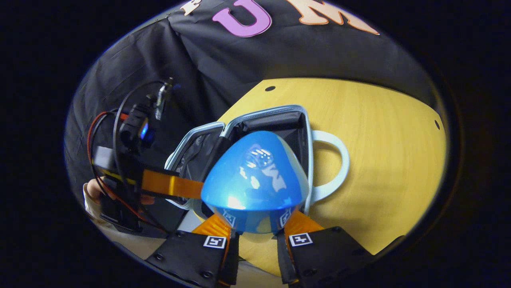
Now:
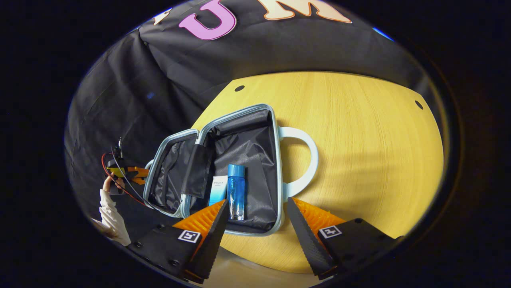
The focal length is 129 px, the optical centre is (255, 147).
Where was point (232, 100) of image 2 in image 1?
[261, 99]
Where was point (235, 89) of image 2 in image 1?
[266, 89]
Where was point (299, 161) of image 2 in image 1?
[327, 166]
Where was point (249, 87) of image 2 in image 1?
[280, 89]
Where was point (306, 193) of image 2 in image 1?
[330, 200]
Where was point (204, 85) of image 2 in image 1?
[234, 82]
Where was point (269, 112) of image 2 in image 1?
[301, 114]
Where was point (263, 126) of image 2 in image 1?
[293, 128]
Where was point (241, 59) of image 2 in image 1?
[275, 60]
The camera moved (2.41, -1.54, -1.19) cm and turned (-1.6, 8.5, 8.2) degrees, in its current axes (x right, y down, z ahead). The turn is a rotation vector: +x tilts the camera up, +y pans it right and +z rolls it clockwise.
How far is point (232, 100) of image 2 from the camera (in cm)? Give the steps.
Same point in image 1: (261, 99)
Lens distortion: too large to triangulate
Estimated depth ≈ 57.4 cm
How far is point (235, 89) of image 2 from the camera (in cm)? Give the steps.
Same point in image 1: (266, 89)
Lens distortion: too large to triangulate
Estimated depth ≈ 63.6 cm
